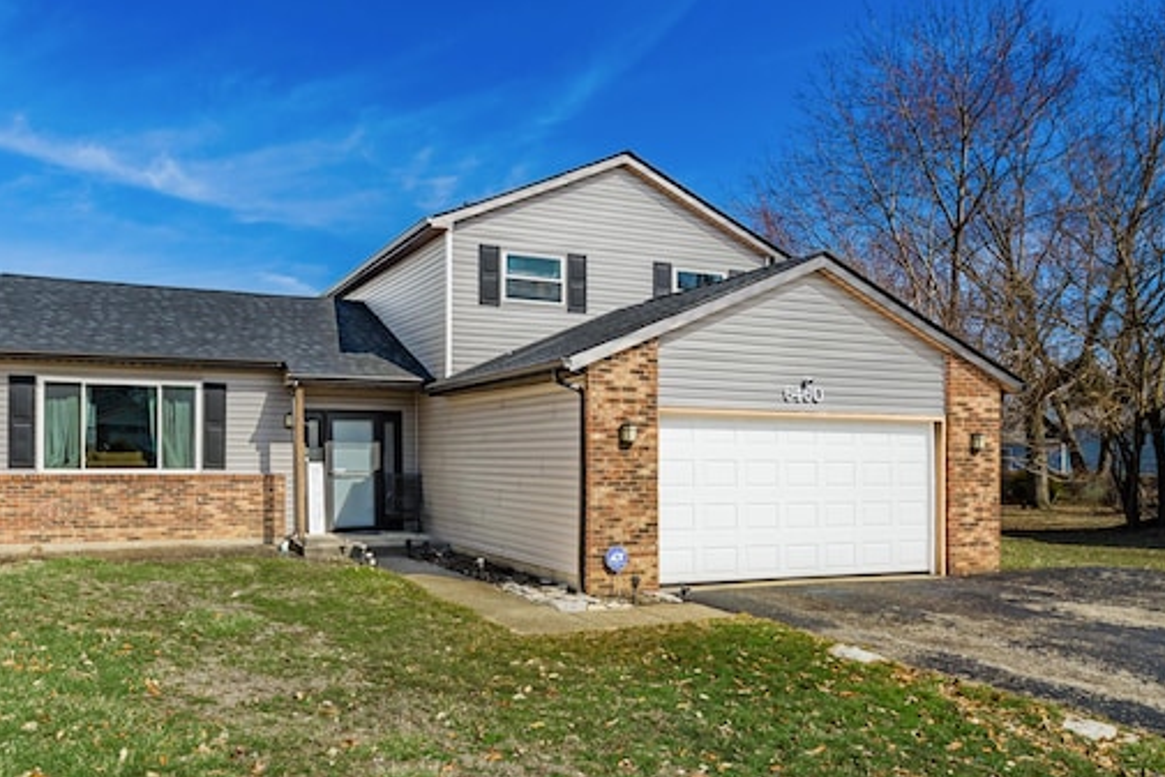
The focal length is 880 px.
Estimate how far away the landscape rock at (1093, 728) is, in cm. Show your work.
Opposite edges: (1063, 722), (1117, 736)
Real size ≈ 37.8 cm
Apparent size = √((1117 - 1063)² + (736 - 722)²) = 56 px
Depth = focal length × real size / apparent size = 880 × 37.8 / 56 = 594.0 cm
